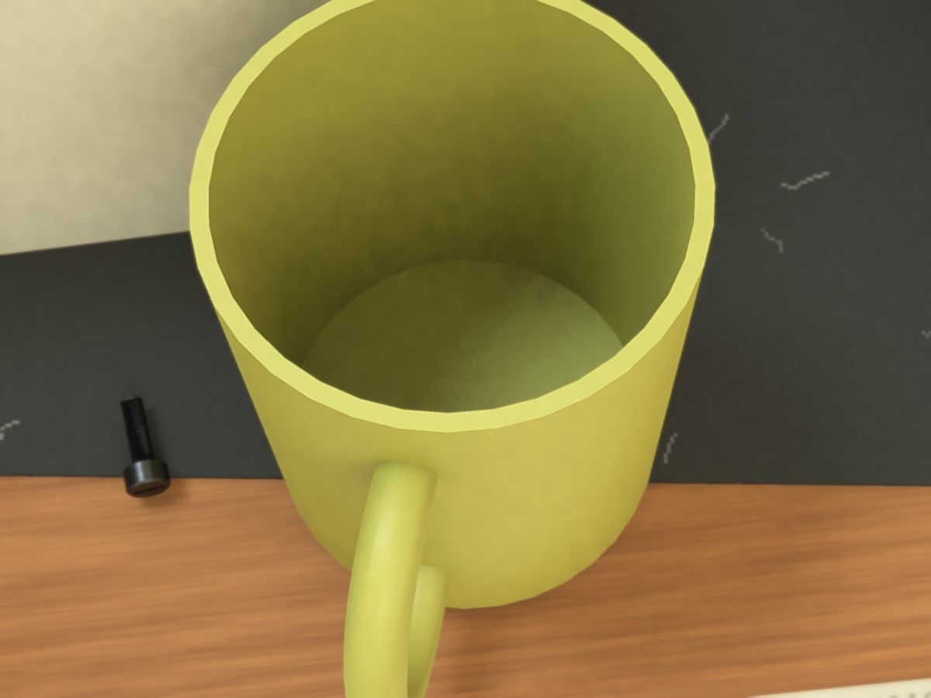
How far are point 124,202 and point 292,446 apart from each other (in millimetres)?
104

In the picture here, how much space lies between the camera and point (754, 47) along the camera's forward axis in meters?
0.366

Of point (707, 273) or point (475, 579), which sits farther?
point (707, 273)

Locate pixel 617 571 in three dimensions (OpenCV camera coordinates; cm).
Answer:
(3.2, 4.7, 31.5)

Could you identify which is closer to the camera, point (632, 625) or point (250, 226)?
point (250, 226)

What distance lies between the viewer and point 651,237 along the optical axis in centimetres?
27.8

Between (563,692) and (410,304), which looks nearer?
(563,692)

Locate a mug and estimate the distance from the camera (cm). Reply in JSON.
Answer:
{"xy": [454, 288], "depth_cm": 33.7}

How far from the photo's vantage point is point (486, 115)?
0.285 m

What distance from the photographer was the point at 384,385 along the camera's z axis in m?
0.328

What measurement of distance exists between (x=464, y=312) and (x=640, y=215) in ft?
0.217

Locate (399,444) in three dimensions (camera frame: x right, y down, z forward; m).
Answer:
(-0.010, 0.014, 0.225)

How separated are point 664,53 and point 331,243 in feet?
0.352

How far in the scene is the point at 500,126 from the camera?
28.8 centimetres

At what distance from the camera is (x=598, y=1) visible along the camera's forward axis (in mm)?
373

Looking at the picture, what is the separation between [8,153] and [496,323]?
0.357 feet

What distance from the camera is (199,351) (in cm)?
33.7

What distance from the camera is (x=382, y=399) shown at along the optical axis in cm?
32.6
